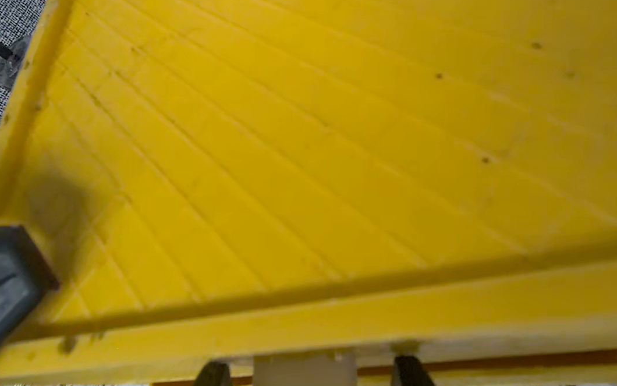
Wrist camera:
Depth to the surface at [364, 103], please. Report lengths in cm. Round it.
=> Roughly 9 cm
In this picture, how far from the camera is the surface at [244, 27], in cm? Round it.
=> Roughly 11 cm
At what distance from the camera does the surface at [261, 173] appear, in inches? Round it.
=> Roughly 4 in
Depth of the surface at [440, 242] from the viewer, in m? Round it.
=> Roughly 0.07 m
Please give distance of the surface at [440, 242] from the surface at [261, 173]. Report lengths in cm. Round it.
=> Roughly 4 cm
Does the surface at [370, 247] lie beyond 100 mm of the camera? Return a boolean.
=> False
